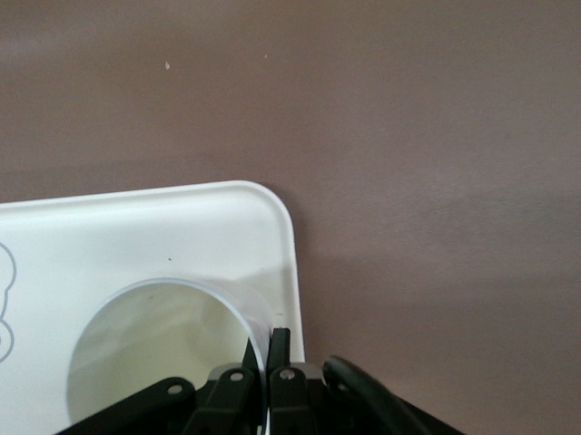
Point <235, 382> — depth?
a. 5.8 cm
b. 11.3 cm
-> b
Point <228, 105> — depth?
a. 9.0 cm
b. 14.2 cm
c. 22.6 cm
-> c
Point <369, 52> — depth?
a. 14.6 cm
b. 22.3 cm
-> b
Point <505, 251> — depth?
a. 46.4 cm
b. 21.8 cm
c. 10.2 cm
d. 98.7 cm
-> b
